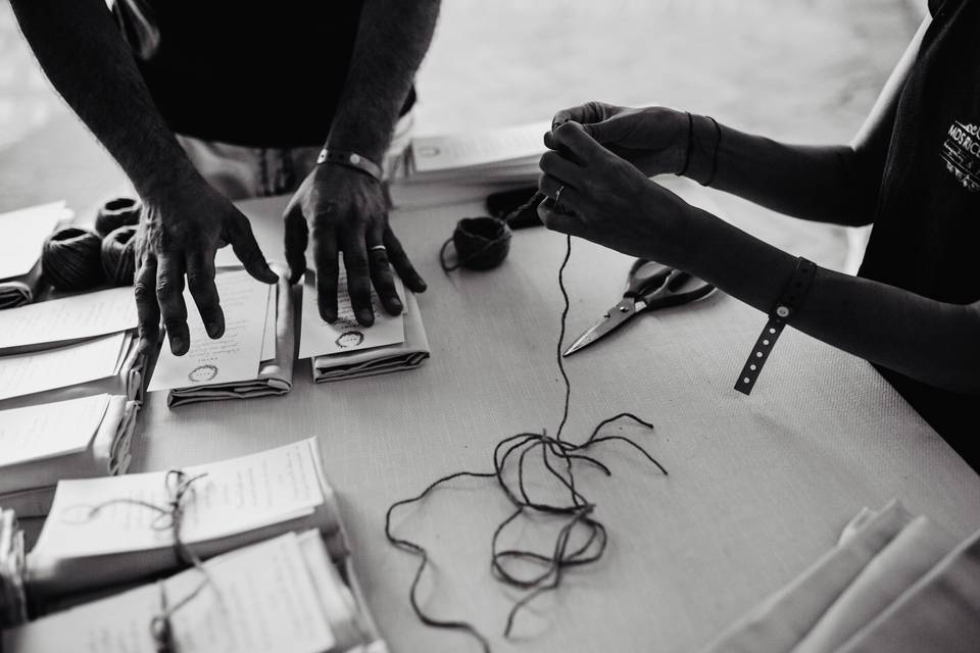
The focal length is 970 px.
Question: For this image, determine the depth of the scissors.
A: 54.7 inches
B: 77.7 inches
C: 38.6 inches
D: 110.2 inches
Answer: C: 38.6 inches

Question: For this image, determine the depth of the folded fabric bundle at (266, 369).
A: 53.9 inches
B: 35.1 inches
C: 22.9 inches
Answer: B: 35.1 inches

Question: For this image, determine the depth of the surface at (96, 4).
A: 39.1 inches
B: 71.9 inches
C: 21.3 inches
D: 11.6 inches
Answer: A: 39.1 inches

